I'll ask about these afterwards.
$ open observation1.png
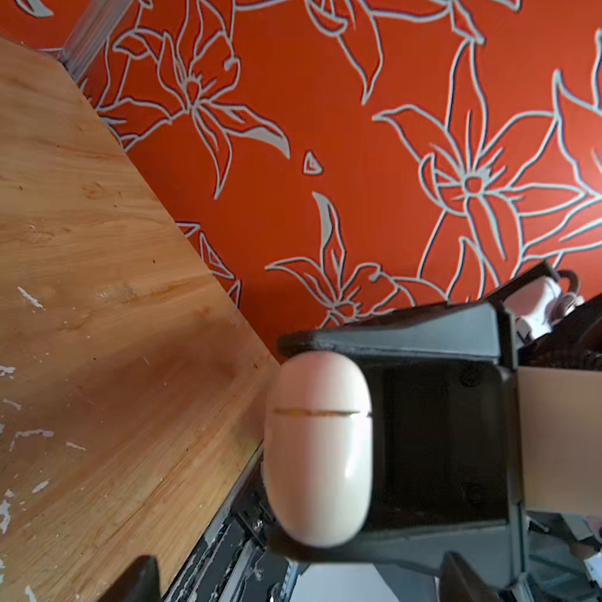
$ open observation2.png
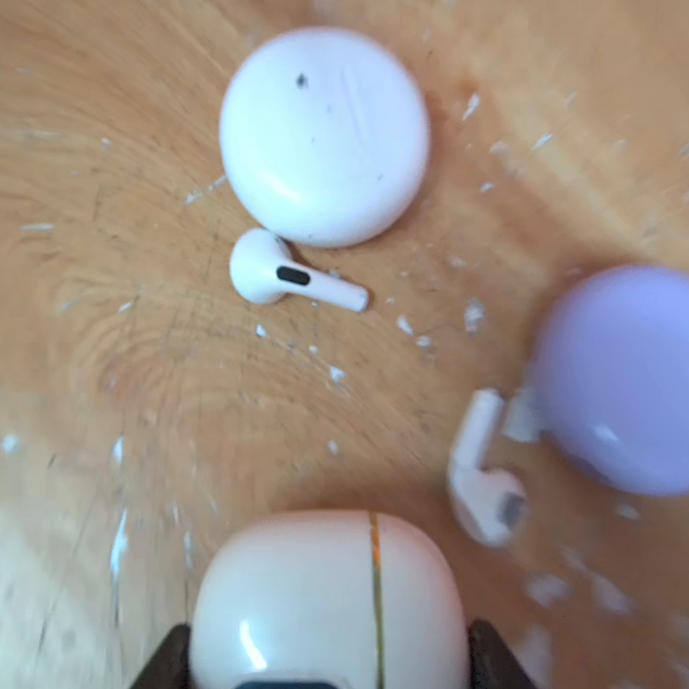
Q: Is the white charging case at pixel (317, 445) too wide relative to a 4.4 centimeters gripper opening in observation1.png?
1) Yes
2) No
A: 2
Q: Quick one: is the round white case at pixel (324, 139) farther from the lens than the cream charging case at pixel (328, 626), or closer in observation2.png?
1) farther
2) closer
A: 1
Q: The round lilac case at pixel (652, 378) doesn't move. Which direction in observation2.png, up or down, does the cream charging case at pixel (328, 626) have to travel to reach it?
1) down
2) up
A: 2
